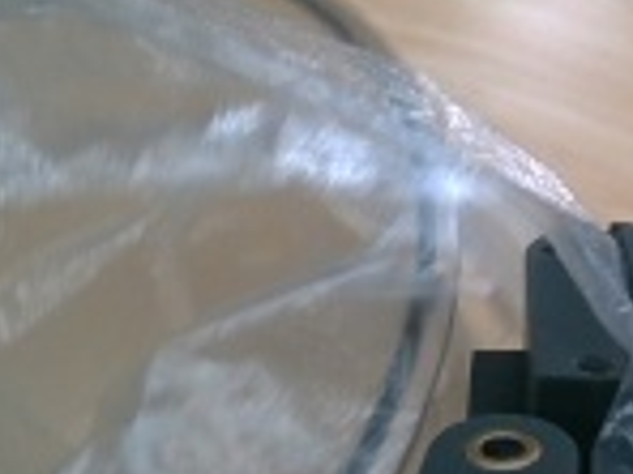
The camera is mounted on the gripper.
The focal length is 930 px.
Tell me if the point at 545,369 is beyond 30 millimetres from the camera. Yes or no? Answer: yes
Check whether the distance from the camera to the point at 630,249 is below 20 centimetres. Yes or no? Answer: yes
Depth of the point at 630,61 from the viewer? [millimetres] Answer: 427 millimetres
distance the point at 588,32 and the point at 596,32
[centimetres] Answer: 0.5 centimetres
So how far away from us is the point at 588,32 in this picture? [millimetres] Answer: 451 millimetres
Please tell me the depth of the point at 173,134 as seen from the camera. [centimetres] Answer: 18.3 centimetres
